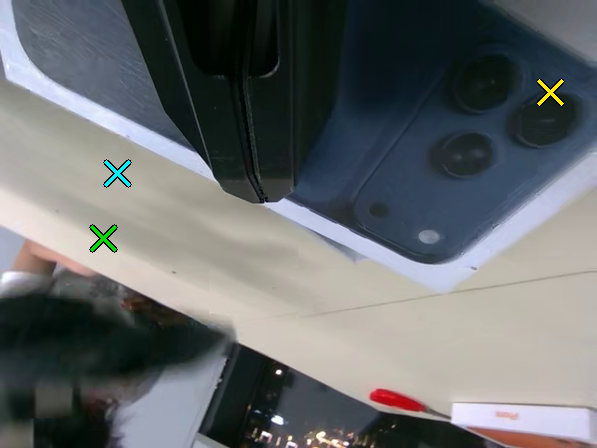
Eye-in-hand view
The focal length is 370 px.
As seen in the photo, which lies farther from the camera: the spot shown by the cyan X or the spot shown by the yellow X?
the spot shown by the cyan X
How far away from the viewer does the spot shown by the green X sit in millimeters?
397mm
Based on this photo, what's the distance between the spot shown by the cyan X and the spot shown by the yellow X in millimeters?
257mm
